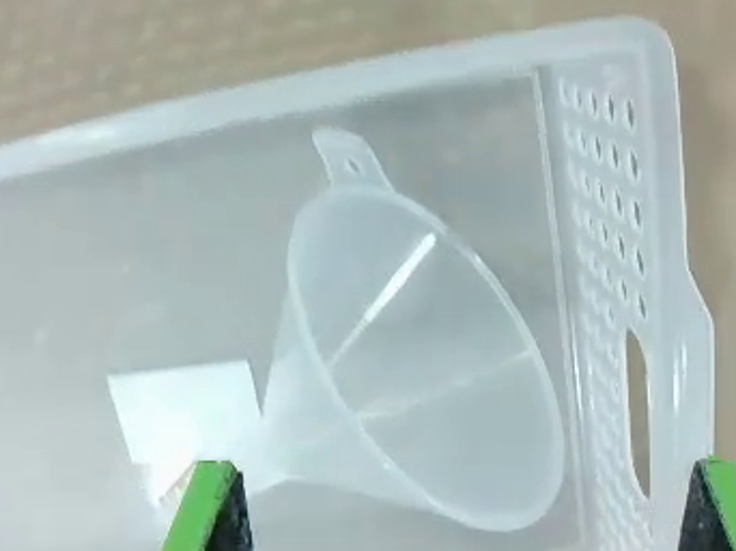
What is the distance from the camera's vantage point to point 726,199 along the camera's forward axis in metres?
0.237

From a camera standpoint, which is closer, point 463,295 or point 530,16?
point 530,16

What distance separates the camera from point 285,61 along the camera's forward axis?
8.85 inches

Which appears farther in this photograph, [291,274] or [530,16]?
[291,274]

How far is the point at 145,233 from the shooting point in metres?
0.243

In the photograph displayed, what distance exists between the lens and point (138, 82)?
22.7 centimetres

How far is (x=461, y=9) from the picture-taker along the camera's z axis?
0.719 ft

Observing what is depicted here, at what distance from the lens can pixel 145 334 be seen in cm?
25.5

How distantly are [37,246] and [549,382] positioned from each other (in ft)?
0.588

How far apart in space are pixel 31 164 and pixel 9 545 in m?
0.200

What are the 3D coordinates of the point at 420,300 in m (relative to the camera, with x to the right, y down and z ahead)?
(0.017, 0.008, 0.251)

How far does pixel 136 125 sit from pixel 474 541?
202 mm

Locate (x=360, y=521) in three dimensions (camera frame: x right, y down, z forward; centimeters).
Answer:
(-0.4, 9.2, 28.0)

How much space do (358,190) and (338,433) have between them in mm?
85

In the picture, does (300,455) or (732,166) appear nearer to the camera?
(732,166)

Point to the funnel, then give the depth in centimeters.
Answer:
[420,379], 25.8 centimeters

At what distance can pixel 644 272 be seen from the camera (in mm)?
179

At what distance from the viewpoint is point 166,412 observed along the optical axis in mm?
265
